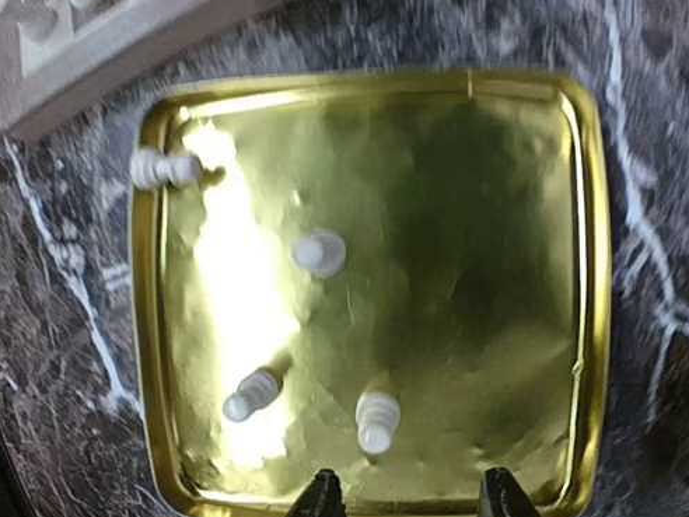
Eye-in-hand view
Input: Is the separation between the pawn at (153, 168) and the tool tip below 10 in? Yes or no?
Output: Yes.
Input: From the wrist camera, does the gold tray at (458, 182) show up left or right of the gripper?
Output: Right, as far as I can tell.
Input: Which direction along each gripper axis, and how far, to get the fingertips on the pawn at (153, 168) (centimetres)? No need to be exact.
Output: Go 10 cm to the left, 4 cm up and 10 cm forward.
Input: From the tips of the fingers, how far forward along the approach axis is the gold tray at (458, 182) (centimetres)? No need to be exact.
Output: 10 cm along the approach axis.
